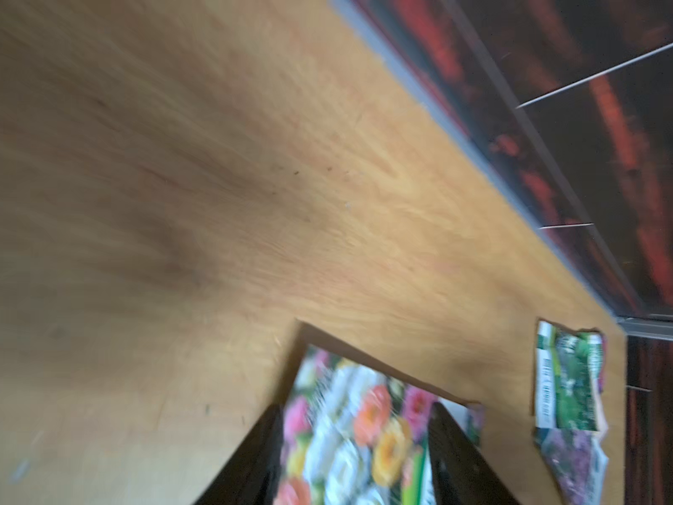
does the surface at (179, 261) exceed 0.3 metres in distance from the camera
no

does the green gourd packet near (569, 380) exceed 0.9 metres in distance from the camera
no

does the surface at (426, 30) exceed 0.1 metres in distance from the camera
yes

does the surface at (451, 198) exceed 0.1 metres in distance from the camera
yes

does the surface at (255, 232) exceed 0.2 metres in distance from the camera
no

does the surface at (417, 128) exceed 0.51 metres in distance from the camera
no

